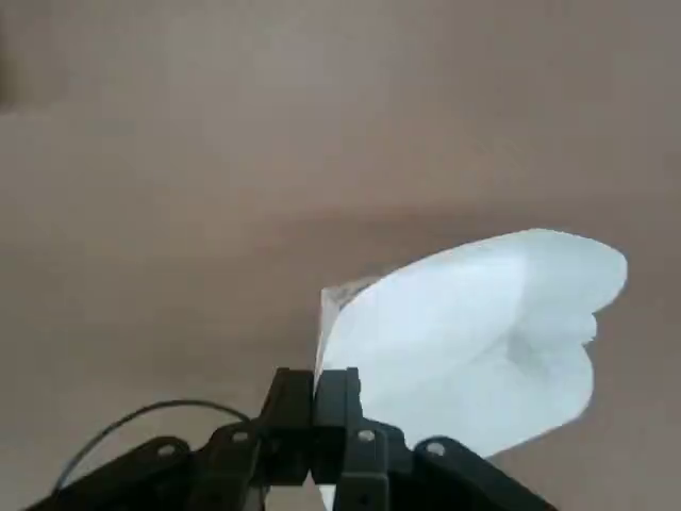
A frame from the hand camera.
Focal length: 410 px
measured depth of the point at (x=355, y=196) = 0.307 m
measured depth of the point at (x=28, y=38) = 0.280 m
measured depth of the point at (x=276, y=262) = 0.324 m
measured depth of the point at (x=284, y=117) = 0.291 m
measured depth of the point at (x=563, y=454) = 0.376 m
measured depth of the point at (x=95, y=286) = 0.335 m
